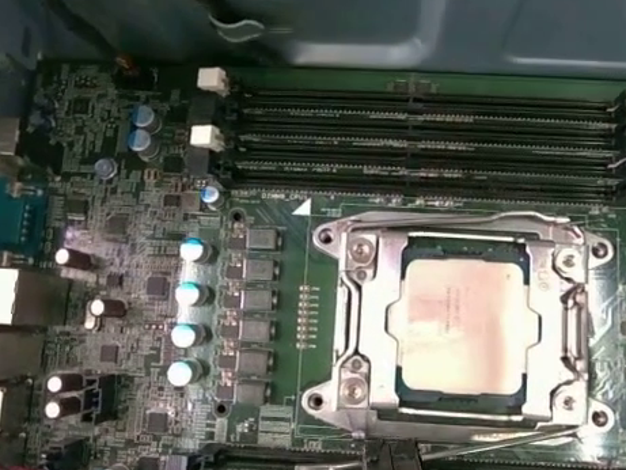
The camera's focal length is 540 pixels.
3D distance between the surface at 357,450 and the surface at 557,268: 3.5 inches.
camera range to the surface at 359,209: 7.4 inches.
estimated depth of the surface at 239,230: 7.6 inches.
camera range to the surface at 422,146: 7.4 inches.
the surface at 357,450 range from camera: 6.9 inches.
